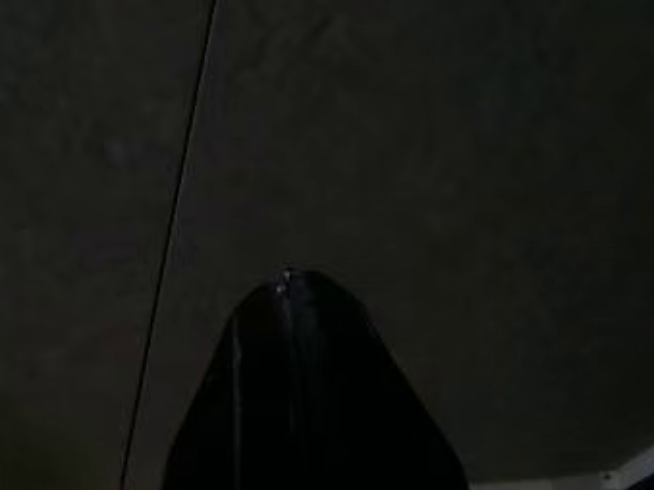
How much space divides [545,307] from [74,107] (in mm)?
358

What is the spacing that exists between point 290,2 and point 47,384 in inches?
13.38

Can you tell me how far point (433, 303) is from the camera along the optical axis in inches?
20.28

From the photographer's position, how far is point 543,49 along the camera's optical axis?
0.341m

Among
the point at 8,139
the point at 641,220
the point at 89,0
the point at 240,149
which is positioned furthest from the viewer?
the point at 641,220

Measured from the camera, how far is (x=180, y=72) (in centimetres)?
30.8

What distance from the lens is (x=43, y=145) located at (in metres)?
0.326

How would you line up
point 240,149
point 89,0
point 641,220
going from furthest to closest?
1. point 641,220
2. point 240,149
3. point 89,0

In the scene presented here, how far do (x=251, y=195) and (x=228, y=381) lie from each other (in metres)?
0.306

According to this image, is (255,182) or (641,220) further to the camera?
(641,220)

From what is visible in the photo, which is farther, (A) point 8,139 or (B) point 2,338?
(B) point 2,338

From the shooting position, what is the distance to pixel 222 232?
405mm

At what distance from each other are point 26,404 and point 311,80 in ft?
1.125

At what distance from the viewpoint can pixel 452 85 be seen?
0.349 metres

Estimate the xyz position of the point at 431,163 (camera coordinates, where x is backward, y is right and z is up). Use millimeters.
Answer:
(-392, 51, 42)

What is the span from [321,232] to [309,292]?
1.081 ft

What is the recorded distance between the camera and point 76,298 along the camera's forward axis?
430 mm

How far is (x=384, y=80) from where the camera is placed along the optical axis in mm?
337

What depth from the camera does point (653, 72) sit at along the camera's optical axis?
36.9cm

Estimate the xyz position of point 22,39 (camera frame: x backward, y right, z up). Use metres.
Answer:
(-0.277, -0.114, 0.078)

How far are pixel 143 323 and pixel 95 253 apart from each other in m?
0.080

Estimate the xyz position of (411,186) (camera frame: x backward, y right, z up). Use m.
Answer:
(-0.404, 0.043, 0.031)

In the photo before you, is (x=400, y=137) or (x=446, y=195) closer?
(x=400, y=137)
